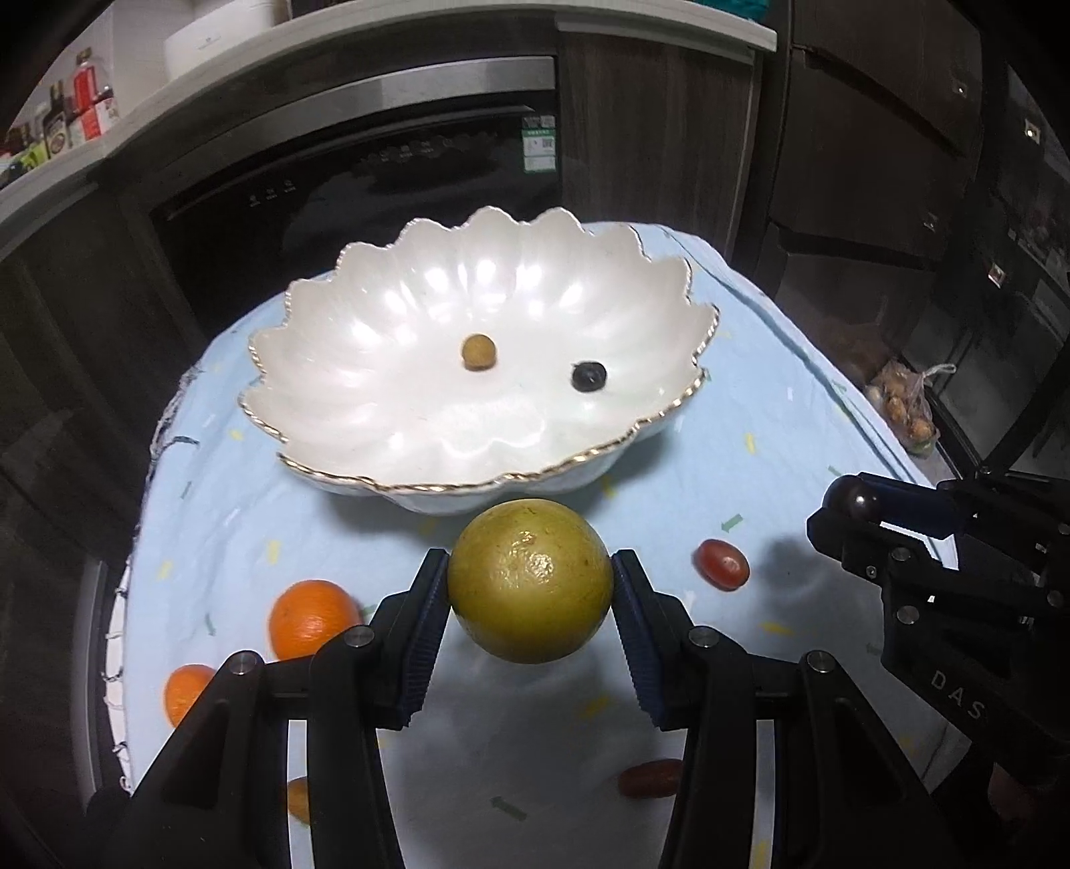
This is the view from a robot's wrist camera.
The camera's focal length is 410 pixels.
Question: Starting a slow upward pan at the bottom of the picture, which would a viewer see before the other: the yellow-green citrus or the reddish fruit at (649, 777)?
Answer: The reddish fruit

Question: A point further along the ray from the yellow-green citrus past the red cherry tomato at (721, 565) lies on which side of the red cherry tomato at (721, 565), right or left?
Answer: Right

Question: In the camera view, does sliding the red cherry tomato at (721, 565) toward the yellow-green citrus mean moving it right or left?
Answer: Left

